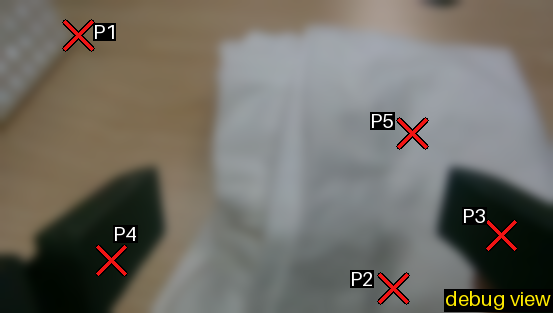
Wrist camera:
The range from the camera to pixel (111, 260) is 64 mm.
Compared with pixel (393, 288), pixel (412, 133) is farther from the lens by 29 mm.
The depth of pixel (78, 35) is 258 mm.
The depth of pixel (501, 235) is 67 mm.
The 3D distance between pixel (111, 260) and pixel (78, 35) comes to 277 mm.
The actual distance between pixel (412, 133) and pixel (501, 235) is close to 78 mm.
